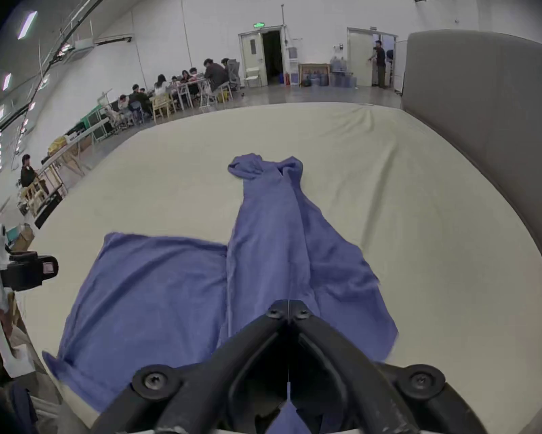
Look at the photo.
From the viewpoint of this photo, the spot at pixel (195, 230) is 35.2 cm away.
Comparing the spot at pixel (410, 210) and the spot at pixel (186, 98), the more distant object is the spot at pixel (186, 98).
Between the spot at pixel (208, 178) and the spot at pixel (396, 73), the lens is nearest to the spot at pixel (208, 178).
